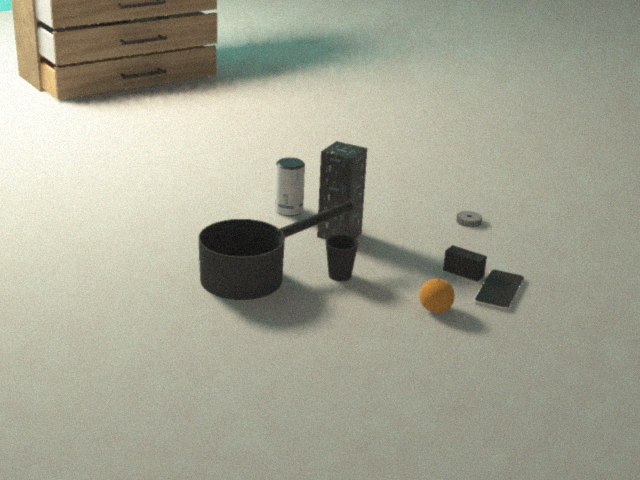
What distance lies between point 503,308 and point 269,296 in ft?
1.493

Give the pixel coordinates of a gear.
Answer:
[469, 219]

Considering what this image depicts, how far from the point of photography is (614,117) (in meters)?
2.995

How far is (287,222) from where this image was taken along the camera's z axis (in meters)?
2.250

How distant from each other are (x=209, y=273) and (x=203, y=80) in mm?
1355

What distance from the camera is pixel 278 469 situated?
148.8 centimetres

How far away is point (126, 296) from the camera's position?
192.5 cm

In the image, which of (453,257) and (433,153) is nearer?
(453,257)

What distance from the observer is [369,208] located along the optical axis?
2.336m

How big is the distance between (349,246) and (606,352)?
1.782 feet

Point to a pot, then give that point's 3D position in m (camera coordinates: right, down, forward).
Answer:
(250, 241), at (-0.143, 0.003, 2.055)

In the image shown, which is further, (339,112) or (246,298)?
(339,112)

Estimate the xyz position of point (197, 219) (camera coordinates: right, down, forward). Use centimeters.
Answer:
(-27.6, -4.6, 224.4)

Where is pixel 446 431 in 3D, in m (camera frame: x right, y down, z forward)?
(0.201, 0.305, 1.587)

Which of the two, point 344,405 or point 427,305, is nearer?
point 344,405

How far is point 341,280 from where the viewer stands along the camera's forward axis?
2012 mm

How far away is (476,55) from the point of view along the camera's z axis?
353.7 centimetres

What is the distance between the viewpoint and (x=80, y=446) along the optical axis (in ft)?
4.975

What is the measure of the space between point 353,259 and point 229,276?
0.259 m
